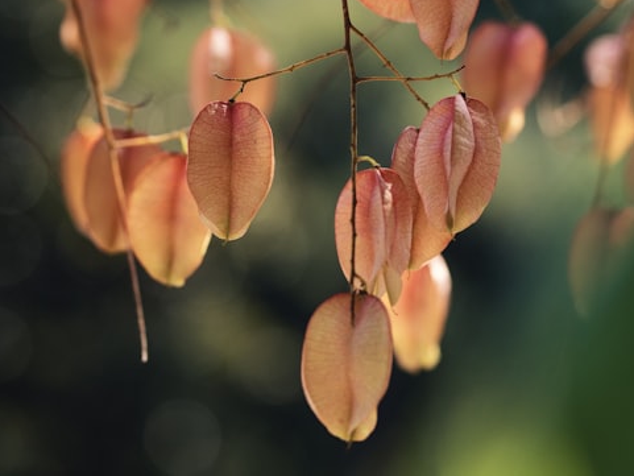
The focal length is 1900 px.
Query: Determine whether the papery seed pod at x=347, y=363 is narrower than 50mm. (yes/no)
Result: yes
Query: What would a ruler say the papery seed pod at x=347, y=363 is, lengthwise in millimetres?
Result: about 47mm
